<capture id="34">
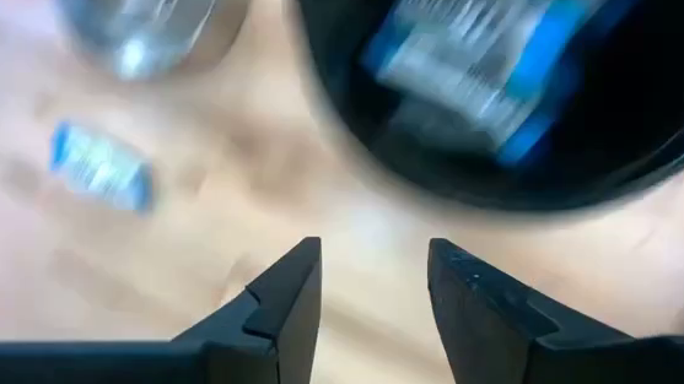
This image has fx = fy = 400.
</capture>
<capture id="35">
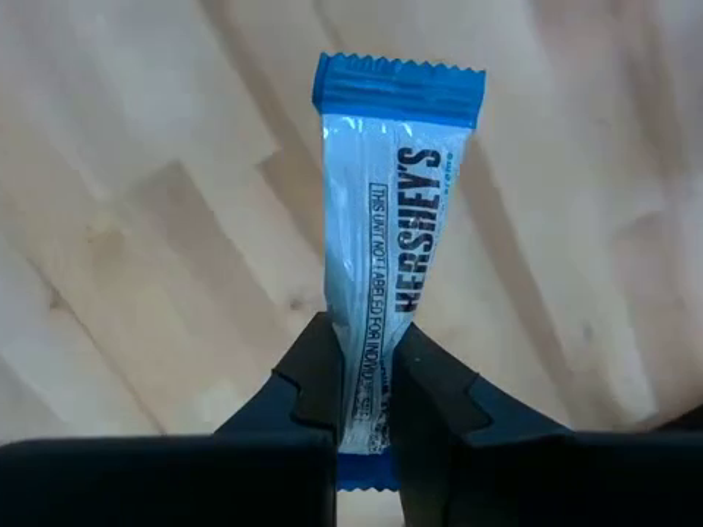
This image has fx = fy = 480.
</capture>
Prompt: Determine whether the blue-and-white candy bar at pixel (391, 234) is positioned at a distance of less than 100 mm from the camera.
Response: yes

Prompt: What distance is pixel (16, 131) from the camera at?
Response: approximately 202 mm

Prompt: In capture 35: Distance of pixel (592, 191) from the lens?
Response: approximately 260 mm

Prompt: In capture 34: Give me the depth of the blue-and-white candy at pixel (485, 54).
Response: approximately 177 mm

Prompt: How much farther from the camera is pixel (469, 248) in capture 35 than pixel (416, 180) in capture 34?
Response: 105 mm

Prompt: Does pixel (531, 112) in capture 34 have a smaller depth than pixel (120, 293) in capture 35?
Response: yes

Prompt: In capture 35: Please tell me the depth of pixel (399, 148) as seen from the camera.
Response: approximately 84 mm

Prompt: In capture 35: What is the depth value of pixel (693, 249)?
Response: approximately 283 mm

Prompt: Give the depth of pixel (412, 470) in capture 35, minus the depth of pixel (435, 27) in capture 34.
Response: -112 mm

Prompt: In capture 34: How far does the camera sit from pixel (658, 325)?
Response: approximately 230 mm

